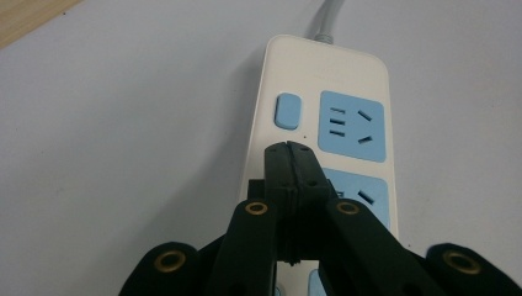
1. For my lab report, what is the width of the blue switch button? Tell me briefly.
Width-wise, the blue switch button comes in at 0.4 inches.
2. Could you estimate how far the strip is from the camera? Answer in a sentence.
Looking through the camera, the strip is about 5.5 inches away.
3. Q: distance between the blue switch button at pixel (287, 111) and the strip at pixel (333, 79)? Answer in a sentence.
The 3D distance between the blue switch button and the strip comes to 1.3 inches.
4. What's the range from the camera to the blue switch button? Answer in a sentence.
Relative to the camera, the blue switch button sits at a depth of 5.0 inches.
